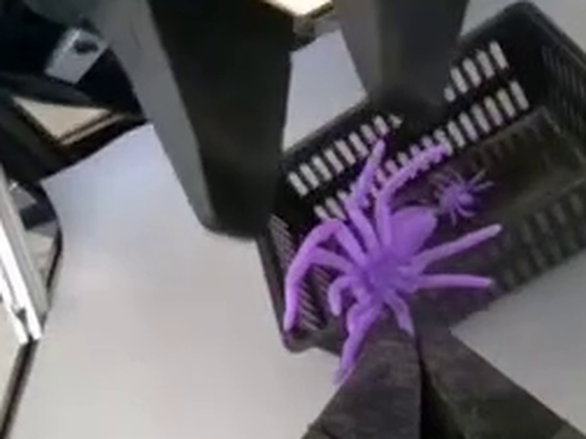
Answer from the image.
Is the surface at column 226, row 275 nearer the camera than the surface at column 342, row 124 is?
no

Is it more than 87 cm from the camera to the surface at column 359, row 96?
no

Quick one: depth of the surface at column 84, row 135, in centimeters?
The surface at column 84, row 135 appears at a camera distance of 54.6 cm.

